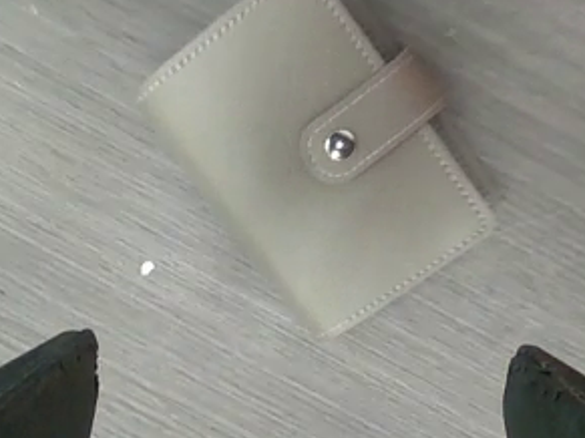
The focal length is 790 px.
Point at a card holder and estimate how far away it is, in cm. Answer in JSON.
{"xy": [310, 141], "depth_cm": 26.1}
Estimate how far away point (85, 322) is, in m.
0.290
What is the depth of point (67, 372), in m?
0.132
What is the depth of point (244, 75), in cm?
25.4
